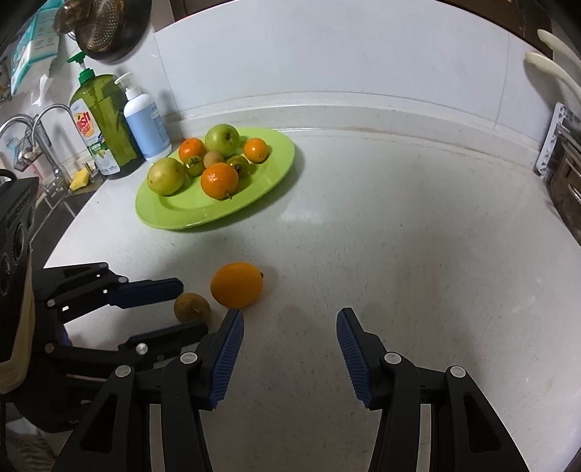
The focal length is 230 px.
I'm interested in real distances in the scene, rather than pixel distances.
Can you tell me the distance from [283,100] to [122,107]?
302 mm

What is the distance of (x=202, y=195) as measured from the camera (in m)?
0.260

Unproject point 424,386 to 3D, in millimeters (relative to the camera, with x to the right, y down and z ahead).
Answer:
(48, 53, 60)

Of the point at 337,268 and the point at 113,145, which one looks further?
the point at 113,145

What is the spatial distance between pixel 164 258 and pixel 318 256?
152mm

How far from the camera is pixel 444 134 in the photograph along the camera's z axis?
29.5cm

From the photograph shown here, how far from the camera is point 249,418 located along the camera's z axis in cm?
11.3

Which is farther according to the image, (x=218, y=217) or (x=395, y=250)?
(x=218, y=217)

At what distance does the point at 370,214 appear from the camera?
0.707ft

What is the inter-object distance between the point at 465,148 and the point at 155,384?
466 mm

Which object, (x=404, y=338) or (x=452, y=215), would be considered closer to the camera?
(x=404, y=338)

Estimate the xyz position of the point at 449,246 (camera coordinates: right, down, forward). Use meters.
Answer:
(0.146, 0.007, 0.179)

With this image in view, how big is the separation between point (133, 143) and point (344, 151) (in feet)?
1.257

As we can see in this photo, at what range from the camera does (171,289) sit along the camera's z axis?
154mm

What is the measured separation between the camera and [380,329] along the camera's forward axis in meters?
0.143

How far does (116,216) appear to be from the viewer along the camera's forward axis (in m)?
0.282

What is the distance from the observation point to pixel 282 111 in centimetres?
34.3

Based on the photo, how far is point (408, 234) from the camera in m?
0.194

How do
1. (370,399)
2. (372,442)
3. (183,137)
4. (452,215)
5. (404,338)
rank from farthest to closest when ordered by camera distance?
(183,137) → (452,215) → (404,338) → (372,442) → (370,399)

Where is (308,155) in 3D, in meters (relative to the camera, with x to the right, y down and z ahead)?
(0.024, -0.107, 0.298)

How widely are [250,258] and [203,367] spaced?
130 mm

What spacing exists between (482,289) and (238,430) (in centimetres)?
21.7

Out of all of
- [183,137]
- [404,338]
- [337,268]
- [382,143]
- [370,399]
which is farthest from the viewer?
[183,137]
